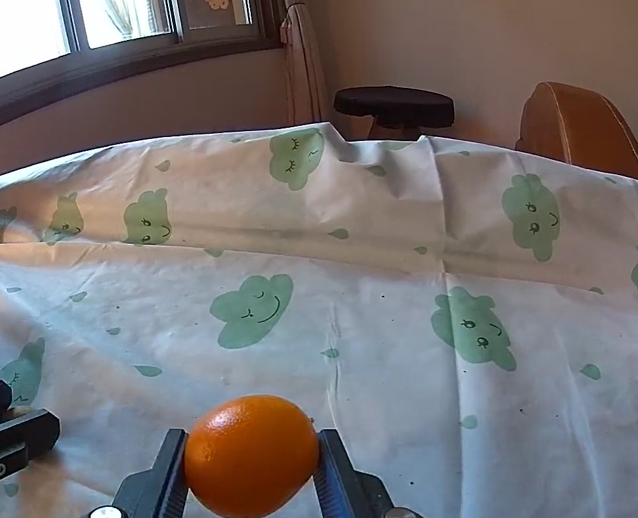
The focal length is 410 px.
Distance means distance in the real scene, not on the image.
I want to know how far the spot at pixel (x=483, y=83) is from the spot at pixel (x=448, y=387).
Answer: around 226.8 cm
how far past the spot at pixel (x=448, y=387) is the spot at pixel (x=399, y=244), depth-wise
Answer: around 9.2 cm
Depth check: is the spot at pixel (x=306, y=138) in front of the spot at pixel (x=216, y=334) from the camera's point of view? (Y/N)
Answer: N
